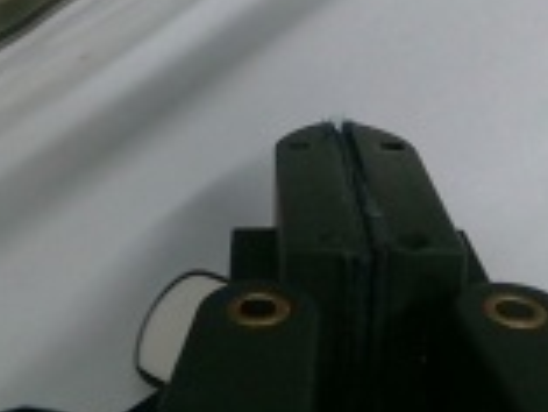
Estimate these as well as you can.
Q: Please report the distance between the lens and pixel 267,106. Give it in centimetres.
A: Depth: 12.7 cm.
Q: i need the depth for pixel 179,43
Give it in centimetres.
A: Looks like 13.1 cm.
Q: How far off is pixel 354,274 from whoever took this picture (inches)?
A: It's about 3.0 in away.
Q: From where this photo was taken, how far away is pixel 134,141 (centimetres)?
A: I'd say 12.5 cm.
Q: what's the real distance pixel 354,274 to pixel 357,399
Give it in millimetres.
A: Estimated: 14 mm.
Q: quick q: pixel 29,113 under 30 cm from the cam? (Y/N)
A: Y
